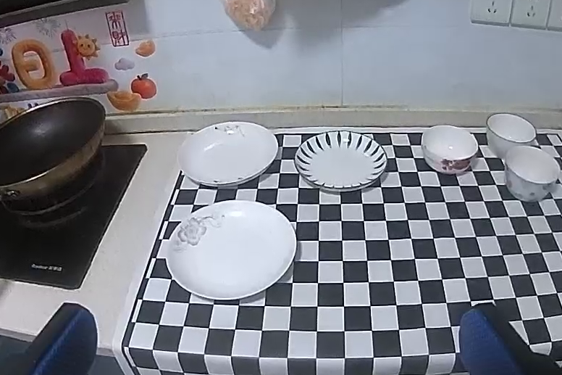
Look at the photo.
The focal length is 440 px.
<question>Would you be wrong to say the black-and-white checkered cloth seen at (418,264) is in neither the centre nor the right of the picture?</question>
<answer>yes</answer>
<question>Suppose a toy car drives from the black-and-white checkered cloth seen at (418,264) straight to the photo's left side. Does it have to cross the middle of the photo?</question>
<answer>yes</answer>
